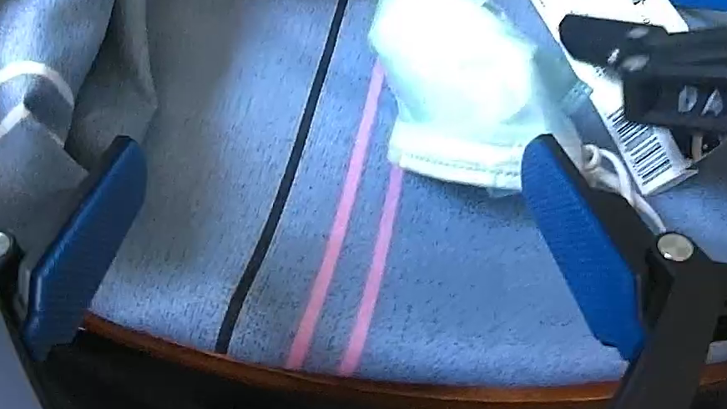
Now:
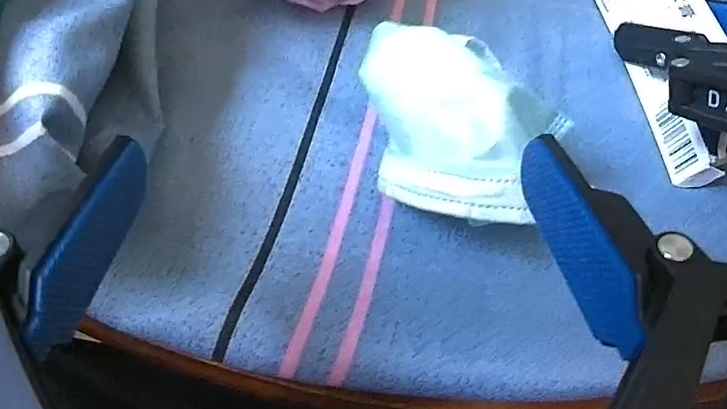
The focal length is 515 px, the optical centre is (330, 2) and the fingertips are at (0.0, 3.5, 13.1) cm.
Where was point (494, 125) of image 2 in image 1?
[519, 87]
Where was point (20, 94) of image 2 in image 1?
[3, 76]
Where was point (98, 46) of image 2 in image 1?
[84, 22]
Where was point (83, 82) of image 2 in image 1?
[68, 61]
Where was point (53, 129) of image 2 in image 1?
[36, 111]
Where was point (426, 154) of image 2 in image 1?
[444, 119]
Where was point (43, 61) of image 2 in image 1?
[26, 39]
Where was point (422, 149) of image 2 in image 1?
[439, 115]
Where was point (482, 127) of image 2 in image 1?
[506, 89]
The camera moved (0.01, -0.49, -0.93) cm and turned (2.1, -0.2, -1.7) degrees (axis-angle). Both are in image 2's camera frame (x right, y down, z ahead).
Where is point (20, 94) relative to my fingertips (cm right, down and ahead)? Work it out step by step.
In image 1: (3, 76)
Lens distortion: too large to triangulate
Depth by eye ≈ 12.4 cm
Right of the camera ≈ -8.7 cm
Down from the camera ≈ 2.6 cm
From the fingertips = (right, down, depth) - fingertips = (-8.7, 2.6, 12.4) - (0.0, 3.5, 13.1) = (-8.7, -0.9, -0.7) cm
Between the fingers? no
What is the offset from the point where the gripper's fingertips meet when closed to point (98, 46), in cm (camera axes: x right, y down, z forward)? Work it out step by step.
In image 1: (84, 22)
Lens distortion: too large to triangulate
Depth by eye ≈ 14.9 cm
Right of the camera ≈ -7.3 cm
Down from the camera ≈ 1.4 cm
From the fingertips = (right, down, depth) - fingertips = (-7.3, 1.4, 14.9) - (0.0, 3.5, 13.1) = (-7.3, -2.1, 1.8) cm
Between the fingers? no
